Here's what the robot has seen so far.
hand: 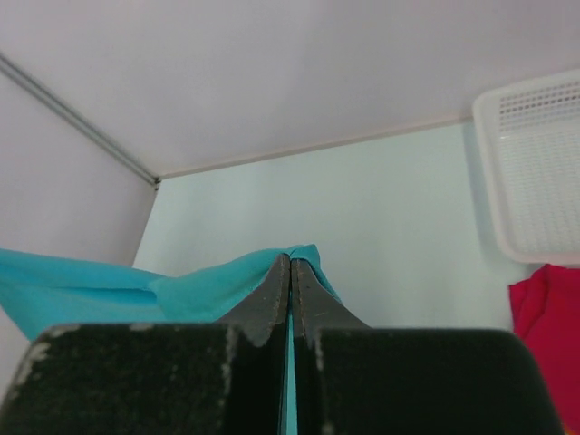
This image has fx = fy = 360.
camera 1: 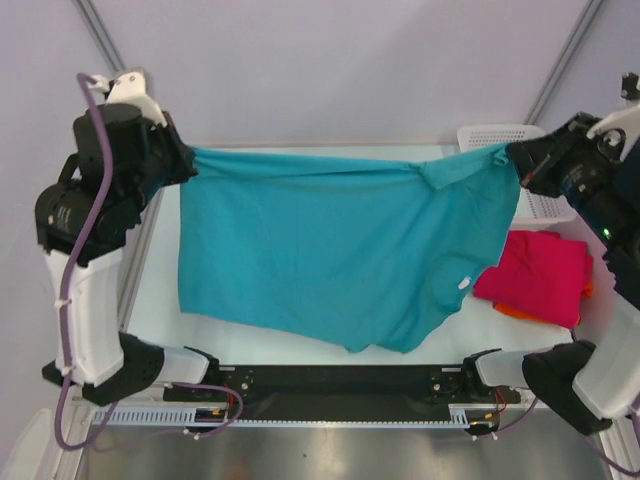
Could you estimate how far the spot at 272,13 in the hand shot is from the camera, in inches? approximately 24.8 in
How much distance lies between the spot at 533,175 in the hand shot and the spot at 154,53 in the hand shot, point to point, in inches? approximately 31.2 in
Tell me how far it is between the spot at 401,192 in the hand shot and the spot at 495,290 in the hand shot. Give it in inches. approximately 10.5 in
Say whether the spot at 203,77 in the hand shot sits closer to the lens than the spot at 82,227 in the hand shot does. yes
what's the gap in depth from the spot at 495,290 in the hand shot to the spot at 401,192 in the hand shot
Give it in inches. approximately 6.4 in
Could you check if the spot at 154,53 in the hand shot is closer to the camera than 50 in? yes
